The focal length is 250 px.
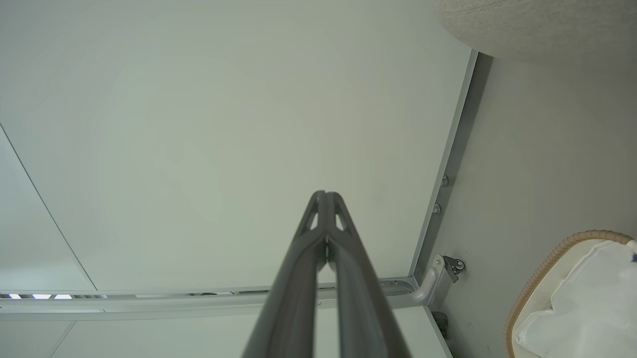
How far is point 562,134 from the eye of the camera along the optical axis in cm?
44.5

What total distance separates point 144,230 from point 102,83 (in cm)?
42.6

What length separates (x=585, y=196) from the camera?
40.3cm

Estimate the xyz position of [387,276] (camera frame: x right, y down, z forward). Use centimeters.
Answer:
(26.7, 37.8, 93.3)

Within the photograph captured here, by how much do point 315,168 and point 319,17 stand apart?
36.5 cm

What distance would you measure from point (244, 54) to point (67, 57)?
39.1cm

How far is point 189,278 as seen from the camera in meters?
0.844

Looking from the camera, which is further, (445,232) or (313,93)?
(445,232)

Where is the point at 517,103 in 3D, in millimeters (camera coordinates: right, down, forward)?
(455, -171, 539)

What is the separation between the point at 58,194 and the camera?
646mm

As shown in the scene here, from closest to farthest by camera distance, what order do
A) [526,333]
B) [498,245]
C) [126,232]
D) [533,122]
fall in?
[526,333] < [533,122] < [498,245] < [126,232]

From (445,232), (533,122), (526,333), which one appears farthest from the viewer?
(445,232)

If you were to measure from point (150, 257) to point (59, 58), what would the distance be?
598 mm

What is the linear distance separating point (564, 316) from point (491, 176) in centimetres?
35.3

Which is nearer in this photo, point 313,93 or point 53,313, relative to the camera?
point 313,93

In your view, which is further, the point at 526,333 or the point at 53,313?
the point at 53,313

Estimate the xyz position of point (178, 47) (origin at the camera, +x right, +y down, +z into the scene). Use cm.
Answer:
(-30.7, -28.9, 52.7)

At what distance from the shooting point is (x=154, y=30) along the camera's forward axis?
0.508m

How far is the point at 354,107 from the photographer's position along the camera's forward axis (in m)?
0.624

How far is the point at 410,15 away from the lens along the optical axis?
0.536m

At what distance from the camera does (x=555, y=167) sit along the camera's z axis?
1.506 ft

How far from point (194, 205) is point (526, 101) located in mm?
872

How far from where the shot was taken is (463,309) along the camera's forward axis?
2.417 feet
